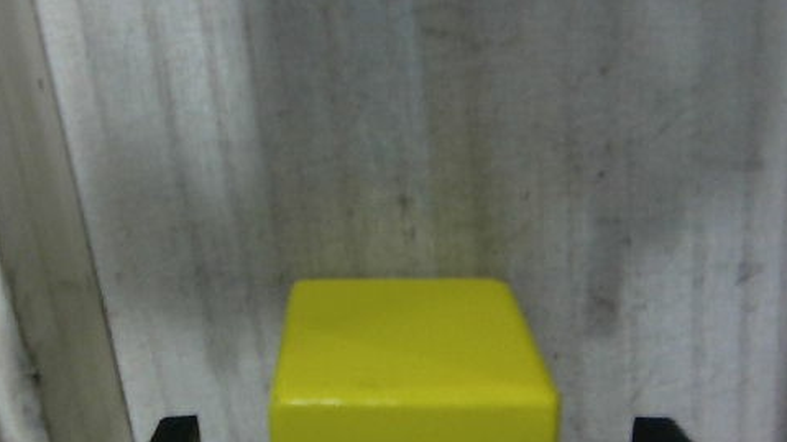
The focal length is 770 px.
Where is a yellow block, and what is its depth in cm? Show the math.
Position in the image: (416, 395)
Edge pixels: (271, 433), (554, 433)
Apparent span = 554 - 271 = 283 px
Actual span ≈ 4.6 cm
Depth = focal length * actual span / apparent span = 770 * 4.6 / 283 = 12.5 cm
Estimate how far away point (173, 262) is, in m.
0.169
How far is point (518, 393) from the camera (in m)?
0.124
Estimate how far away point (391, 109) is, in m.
0.160
